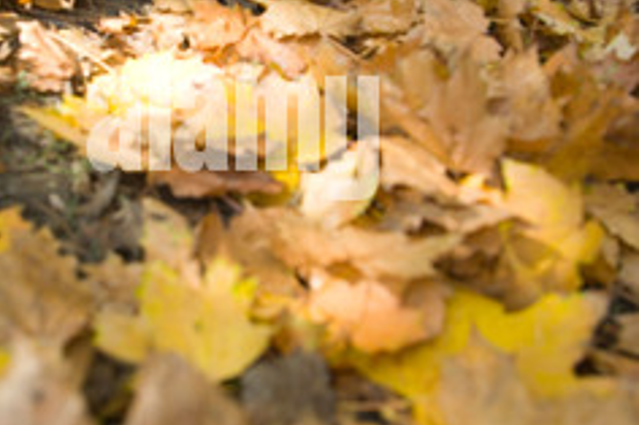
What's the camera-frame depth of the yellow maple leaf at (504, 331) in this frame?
43.5 centimetres.
